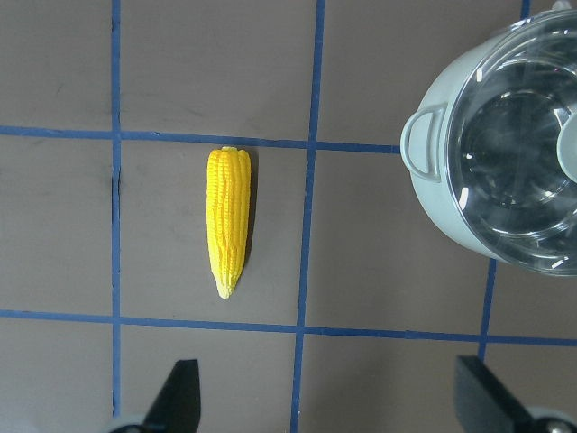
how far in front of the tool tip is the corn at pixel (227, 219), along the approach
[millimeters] 324
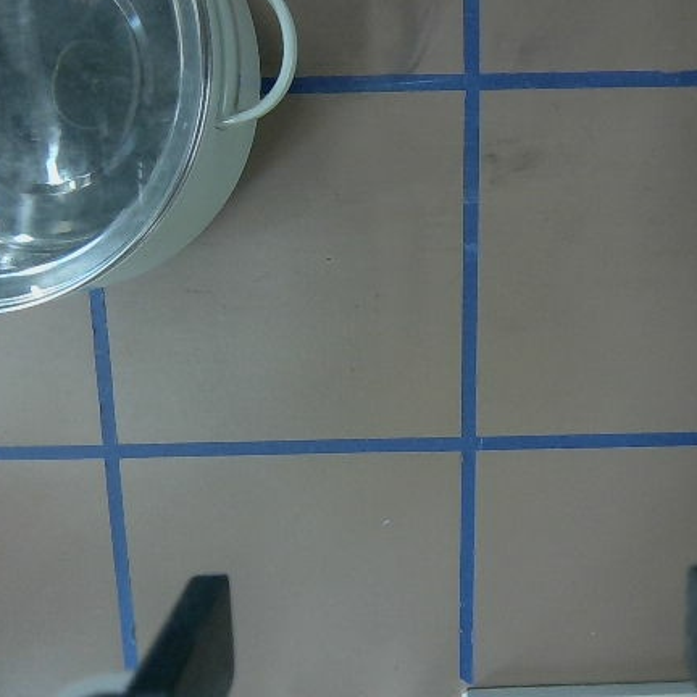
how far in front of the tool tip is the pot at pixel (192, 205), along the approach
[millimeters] 226
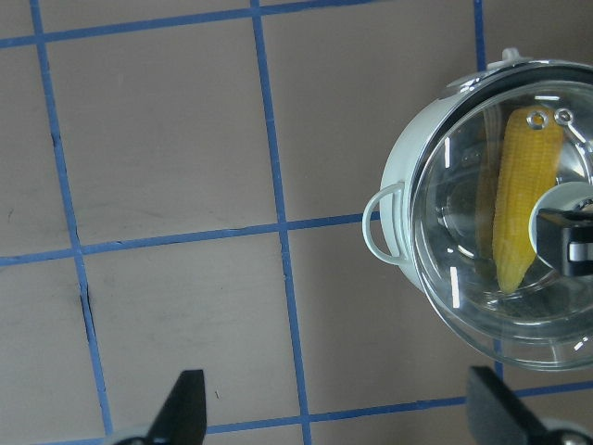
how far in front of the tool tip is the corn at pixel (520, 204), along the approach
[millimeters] 247
